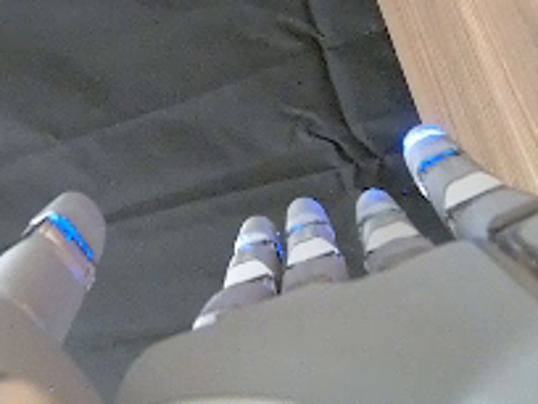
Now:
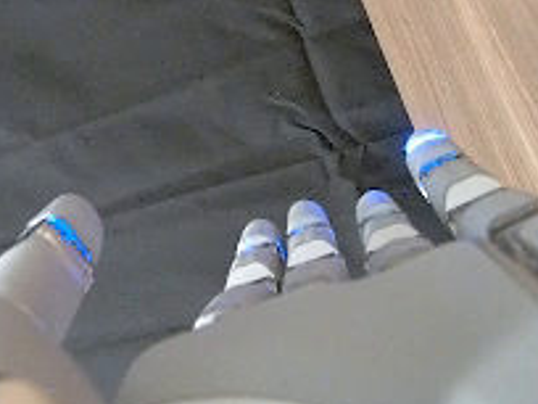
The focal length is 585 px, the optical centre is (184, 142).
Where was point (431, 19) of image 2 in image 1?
[447, 44]
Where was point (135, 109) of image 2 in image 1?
[156, 114]
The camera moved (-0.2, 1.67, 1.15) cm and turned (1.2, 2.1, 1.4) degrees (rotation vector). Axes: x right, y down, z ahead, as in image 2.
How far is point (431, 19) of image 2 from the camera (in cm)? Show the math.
Match in image 1: (447, 44)
Lens distortion: small, but non-square pixels can throw off triangulation
Estimated depth ≈ 34.9 cm
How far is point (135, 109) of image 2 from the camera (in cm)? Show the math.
Match in image 1: (156, 114)
Lens distortion: small
Without the rotation = (156, 114) rotated by (-1.2, -2.1, -1.4) degrees = (134, 127)
Shift in y = 127 - 109 = 18 px
Pixels from centre = 127 - 142 = -15 px
Depth = (focal length × move down - pixels from centre × move ahead) / shift = (585 × 1.67 - (-15) × 1.15) / 18 = (976.95 - (-17.25)) / 18 = 994.2 / 18 = 55.2 cm
